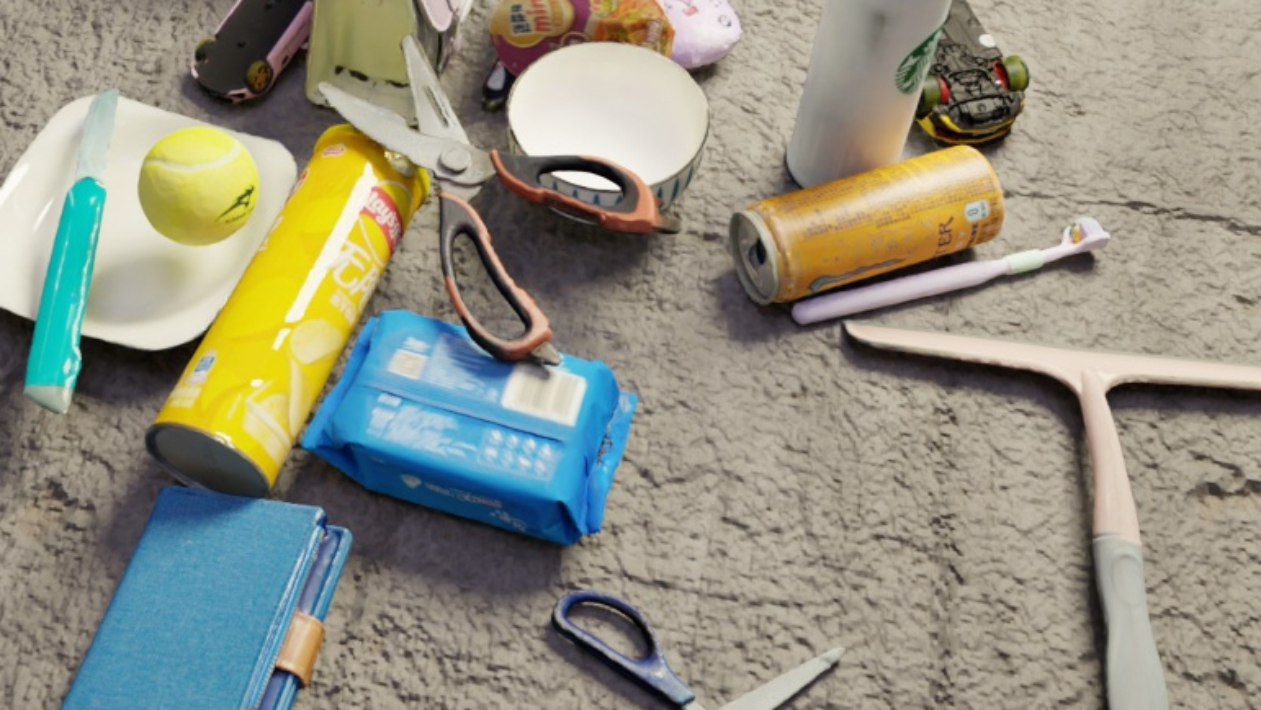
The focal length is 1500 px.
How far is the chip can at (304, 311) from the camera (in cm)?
80.8
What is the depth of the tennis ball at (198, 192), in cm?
82.0
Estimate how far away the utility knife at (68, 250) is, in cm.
83.0
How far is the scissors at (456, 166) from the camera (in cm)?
80.9
